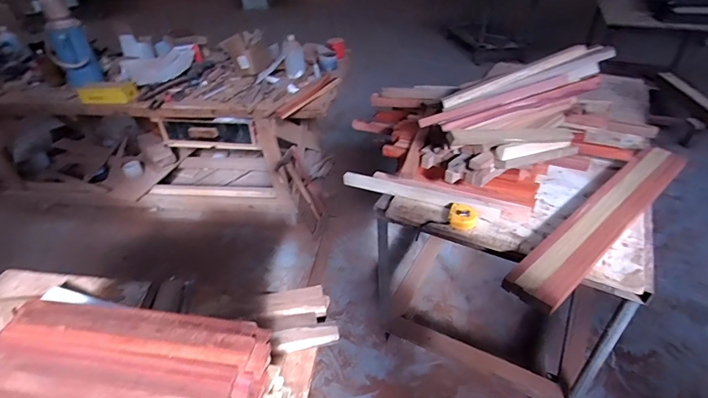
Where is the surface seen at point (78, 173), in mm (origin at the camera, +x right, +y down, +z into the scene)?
(-1666, -152, 2366)

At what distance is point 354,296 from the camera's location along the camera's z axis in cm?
172.3

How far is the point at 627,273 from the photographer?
800 mm

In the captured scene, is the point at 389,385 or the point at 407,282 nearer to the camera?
the point at 389,385

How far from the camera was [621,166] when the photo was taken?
1.100 metres

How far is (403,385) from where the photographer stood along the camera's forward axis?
1370 millimetres

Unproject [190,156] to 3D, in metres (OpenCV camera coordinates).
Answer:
(-0.964, -0.251, 2.309)

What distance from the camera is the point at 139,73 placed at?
1928 mm

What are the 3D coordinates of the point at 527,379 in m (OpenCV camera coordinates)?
(0.523, 0.543, 1.176)

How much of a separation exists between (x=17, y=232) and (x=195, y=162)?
3.237ft

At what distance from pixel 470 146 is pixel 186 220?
1699 millimetres

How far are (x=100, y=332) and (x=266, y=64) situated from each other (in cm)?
163.2

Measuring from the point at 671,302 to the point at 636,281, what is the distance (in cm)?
99.9

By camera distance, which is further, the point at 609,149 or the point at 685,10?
the point at 685,10

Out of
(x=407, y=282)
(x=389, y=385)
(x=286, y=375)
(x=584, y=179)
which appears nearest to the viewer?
(x=286, y=375)

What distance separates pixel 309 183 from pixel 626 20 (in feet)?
6.580

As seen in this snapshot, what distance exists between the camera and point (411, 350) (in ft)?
4.818

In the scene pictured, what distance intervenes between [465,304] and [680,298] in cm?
80.0

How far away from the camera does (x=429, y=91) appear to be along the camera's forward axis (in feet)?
4.054

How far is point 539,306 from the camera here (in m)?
0.736

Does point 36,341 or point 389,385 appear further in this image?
point 389,385

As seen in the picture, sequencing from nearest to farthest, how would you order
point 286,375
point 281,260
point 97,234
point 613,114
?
point 286,375 → point 613,114 → point 281,260 → point 97,234

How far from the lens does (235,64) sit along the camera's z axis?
188.9cm
